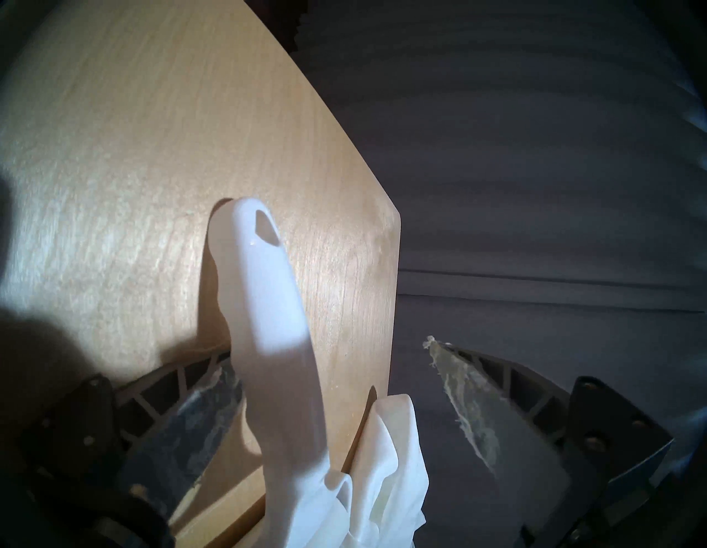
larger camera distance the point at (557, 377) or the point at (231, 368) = the point at (557, 377)
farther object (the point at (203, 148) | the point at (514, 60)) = the point at (514, 60)
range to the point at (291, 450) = 79 mm
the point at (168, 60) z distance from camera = 70 mm
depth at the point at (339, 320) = 210 mm
